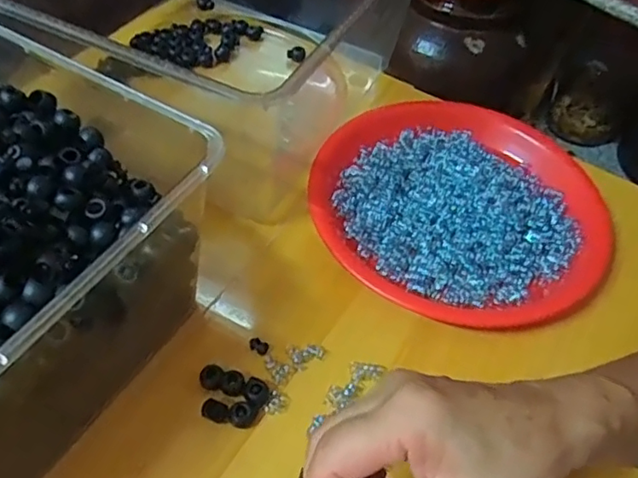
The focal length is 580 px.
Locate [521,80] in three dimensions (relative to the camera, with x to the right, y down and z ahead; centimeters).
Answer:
(42.5, -33.2, 121.0)

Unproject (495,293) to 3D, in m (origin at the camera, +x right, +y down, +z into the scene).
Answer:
(0.127, 0.039, 0.416)

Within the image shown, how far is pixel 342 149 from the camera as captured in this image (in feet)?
1.58

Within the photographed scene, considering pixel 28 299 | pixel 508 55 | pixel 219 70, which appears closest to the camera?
pixel 28 299

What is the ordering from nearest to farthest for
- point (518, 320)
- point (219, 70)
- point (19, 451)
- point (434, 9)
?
point (19, 451)
point (518, 320)
point (219, 70)
point (434, 9)

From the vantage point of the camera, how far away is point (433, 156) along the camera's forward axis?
0.49 meters

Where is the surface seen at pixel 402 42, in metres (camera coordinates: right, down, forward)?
(0.149, -0.353, 1.036)

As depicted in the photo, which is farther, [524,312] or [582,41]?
[582,41]

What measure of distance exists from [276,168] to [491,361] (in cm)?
28.5

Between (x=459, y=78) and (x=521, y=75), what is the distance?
0.13 m

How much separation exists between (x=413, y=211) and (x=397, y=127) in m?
0.11

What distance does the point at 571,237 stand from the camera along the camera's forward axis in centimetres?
44.6

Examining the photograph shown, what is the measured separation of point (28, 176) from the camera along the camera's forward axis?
11.92 inches

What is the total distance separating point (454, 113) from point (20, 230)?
383 millimetres

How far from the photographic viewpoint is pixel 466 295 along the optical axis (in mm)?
409

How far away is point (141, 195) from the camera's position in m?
0.34

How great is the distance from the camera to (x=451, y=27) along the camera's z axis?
103.1 centimetres

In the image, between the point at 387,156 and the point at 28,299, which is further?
the point at 387,156

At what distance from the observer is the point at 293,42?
61.4cm

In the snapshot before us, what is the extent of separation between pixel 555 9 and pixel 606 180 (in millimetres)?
623

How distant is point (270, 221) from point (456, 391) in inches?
9.91

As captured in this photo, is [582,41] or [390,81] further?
[582,41]

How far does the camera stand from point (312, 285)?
1.387 feet
